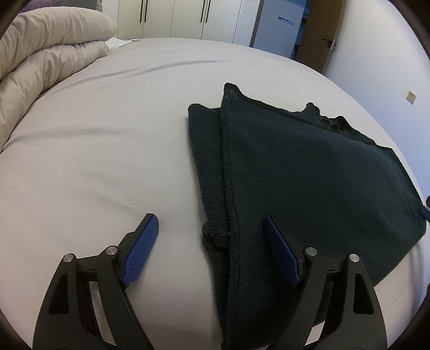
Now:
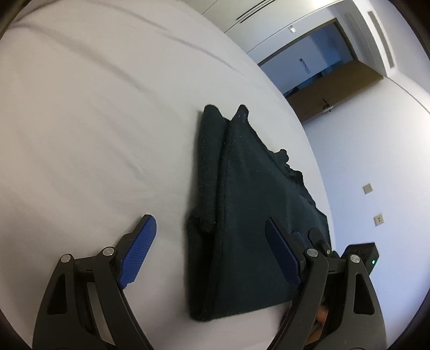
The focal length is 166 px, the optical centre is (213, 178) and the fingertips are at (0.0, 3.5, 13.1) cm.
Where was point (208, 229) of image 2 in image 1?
[222, 244]
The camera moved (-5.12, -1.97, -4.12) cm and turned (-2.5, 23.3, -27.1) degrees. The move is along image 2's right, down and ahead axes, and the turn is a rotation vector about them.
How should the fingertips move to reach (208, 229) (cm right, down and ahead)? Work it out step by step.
Same point in image 1: (222, 244)
Lens distortion: small
Without the rotation = (222, 244) rotated by (2.5, -23.3, 27.1) degrees = (122, 222)
Disparity in x = 122 - 208 = -86 px
Pixels from centre = 122 - 213 = -91 px
Depth = (focal length * move right - pixels from centre * move ahead) / disparity = (166 * (-5.12) - (-91) * (-4.12)) / (-86) = (-849.92 - 374.92) / (-86) = -1224.84 / (-86) = 14.2 cm
Right of the camera = (x - centre x) * depth / focal length = (208 - 213) * 14.2 / 166 = -0.4 cm
Down from the camera = (y - centre y) * depth / focal length = (229 - 178) * 14.2 / 166 = 4.4 cm
Offset = (right, down, depth) - fingertips = (-0.4, 4.4, 14.2) - (0.0, 3.5, 13.1) = (-0.4, 0.9, 1.1) cm
Would closing now pinch that exact spot? maybe
